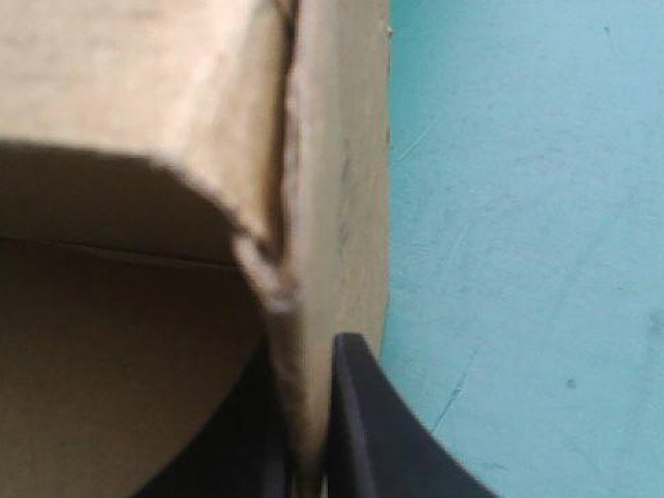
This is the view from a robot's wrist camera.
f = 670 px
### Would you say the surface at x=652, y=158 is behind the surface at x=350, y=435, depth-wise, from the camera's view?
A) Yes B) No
A

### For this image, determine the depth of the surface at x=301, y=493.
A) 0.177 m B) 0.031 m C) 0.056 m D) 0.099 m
D

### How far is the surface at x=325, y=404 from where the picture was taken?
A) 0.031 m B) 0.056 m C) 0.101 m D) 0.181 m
C

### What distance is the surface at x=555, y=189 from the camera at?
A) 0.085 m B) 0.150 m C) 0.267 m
C

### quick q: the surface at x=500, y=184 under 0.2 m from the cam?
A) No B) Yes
A

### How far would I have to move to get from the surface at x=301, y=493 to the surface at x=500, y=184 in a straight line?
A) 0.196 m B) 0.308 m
A

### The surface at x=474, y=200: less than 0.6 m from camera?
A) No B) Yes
B

